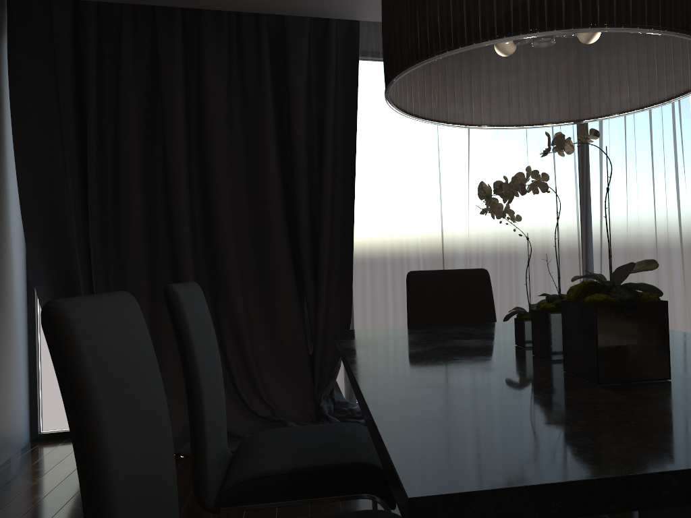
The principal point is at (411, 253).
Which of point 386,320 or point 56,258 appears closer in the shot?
point 56,258

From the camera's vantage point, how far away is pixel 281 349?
3.77 meters

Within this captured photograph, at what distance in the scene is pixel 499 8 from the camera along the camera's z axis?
43.9 inches

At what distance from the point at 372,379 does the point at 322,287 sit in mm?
2622

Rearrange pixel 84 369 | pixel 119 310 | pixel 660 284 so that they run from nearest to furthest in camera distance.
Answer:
pixel 84 369 < pixel 119 310 < pixel 660 284

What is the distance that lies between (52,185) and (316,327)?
5.81ft

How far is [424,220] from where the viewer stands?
4.21 metres

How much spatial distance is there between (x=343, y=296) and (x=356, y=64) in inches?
60.0

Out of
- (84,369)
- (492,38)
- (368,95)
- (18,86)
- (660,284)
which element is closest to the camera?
(84,369)

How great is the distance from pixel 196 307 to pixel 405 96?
805 millimetres

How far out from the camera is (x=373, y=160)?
412 centimetres

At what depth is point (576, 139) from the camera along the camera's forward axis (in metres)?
4.55

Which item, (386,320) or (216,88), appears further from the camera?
(386,320)

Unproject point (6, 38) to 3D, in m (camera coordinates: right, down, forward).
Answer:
(-2.30, -1.23, 3.38)

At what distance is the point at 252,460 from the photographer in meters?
1.60

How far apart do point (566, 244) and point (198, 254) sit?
2.63 m

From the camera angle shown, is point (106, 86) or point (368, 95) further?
point (368, 95)

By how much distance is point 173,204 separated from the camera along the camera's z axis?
11.5ft

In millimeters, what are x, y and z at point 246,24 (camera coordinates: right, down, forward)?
(-1029, -1435, 3728)

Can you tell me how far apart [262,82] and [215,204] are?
0.82 meters

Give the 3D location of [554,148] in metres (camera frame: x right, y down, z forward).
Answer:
(0.28, -0.20, 1.14)

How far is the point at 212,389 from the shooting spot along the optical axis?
160 cm

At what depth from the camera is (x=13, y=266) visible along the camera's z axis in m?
3.38
